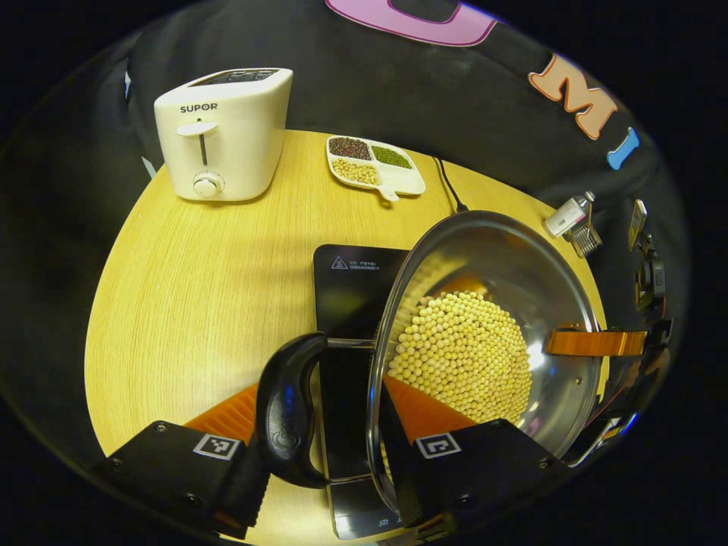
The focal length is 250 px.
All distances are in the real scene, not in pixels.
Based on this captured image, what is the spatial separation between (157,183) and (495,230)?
0.396m

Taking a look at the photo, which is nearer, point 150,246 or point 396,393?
point 396,393

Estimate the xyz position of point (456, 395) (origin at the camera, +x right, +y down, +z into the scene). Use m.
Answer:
(0.081, 0.113, 0.168)

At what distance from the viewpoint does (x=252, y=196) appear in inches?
9.65

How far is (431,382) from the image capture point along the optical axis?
168 mm

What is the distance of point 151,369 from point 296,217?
0.238 metres

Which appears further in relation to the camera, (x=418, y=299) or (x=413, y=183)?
(x=413, y=183)

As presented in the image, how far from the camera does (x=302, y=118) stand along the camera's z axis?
0.359m

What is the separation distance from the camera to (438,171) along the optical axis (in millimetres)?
442

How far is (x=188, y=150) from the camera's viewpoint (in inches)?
6.30

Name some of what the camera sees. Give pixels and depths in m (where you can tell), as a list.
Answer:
- tabletop (199, 273): 0.192 m
- pot (487, 334): 0.205 m
- white toaster (221, 136): 0.163 m
- black cord (447, 186)
- black induction cooktop (352, 292): 0.190 m
- black side handle (288, 409): 0.084 m

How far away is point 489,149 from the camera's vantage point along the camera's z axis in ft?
1.449

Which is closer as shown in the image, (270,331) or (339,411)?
(339,411)

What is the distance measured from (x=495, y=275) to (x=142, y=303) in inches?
13.44

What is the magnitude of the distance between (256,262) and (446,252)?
173mm

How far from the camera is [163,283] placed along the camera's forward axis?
0.565 ft

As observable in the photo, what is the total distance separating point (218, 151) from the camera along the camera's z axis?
17.5 cm

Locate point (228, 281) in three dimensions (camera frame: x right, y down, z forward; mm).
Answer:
(-125, 9, 200)
